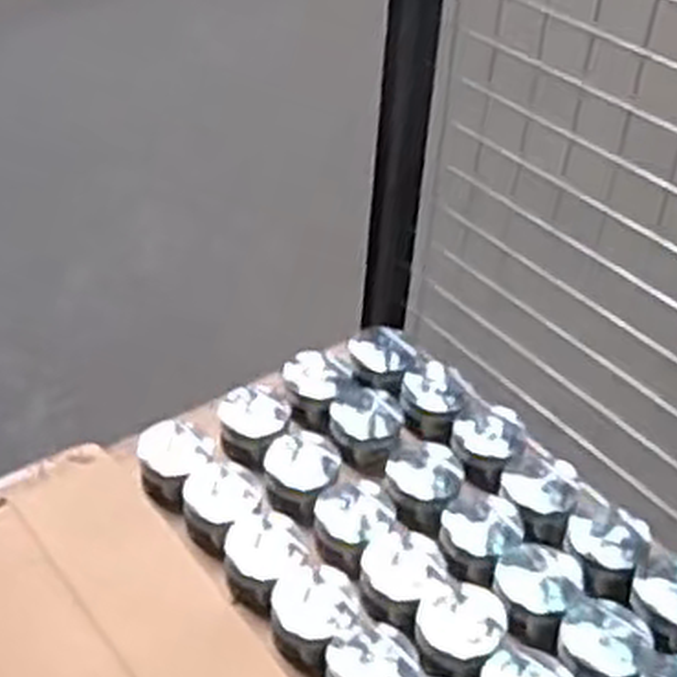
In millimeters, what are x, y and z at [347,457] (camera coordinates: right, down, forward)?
(9, 140, 1299)

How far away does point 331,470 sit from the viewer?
1.242m

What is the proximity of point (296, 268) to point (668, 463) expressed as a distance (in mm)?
790

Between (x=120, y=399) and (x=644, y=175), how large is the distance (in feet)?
3.025

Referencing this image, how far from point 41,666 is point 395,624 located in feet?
1.124

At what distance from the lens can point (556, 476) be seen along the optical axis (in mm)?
1249

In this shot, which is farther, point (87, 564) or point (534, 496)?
point (534, 496)

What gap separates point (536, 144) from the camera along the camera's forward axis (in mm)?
1177

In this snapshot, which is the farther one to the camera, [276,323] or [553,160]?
[276,323]

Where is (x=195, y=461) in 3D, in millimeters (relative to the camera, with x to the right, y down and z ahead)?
(-162, 139, 1226)

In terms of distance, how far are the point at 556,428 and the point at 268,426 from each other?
0.332 metres

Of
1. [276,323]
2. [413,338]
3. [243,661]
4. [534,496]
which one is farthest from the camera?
[276,323]

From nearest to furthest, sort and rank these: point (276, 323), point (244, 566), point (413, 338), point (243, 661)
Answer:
point (243, 661) < point (244, 566) < point (413, 338) < point (276, 323)

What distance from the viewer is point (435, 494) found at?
123.4cm

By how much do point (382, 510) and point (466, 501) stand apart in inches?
3.84

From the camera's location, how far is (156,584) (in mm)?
1079

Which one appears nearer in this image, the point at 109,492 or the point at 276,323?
the point at 109,492

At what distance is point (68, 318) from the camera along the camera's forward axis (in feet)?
5.942

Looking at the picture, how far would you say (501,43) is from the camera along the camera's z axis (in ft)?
3.802

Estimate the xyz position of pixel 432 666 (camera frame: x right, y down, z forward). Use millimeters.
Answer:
(87, 312, 1062)

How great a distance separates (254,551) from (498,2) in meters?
0.625

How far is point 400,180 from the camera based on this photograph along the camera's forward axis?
53.77 inches

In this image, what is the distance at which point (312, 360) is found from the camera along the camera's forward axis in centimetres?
135.9
